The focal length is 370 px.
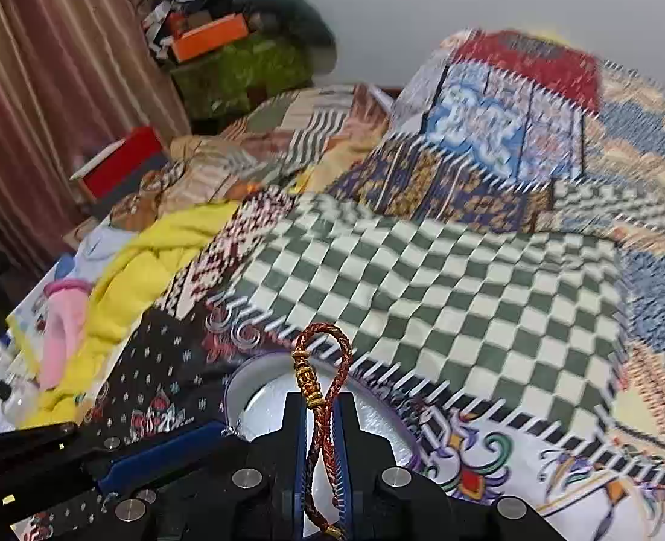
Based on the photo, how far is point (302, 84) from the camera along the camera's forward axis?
154.3 cm

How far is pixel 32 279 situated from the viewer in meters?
1.290

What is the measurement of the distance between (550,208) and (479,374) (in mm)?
245

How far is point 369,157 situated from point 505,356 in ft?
1.236

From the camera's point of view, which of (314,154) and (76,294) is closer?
(76,294)

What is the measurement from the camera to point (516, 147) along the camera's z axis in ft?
1.350

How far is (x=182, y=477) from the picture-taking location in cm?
10.5

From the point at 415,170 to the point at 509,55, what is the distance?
0.299 meters

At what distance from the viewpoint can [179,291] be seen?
0.282 m

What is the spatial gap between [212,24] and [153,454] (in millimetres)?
1428

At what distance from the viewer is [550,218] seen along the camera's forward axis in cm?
29.7

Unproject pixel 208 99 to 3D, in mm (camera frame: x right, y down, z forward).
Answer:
(-505, -732, 1397)

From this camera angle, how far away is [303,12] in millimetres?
1224

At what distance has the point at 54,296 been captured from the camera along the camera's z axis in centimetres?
48.4

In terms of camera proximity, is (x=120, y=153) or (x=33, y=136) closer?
(x=120, y=153)

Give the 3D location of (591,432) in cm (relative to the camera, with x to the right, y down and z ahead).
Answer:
(12.3, 7.1, 13.2)

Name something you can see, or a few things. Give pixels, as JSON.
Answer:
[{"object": "red braided bracelet", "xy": [321, 374]}]

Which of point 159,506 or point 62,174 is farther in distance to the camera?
point 62,174
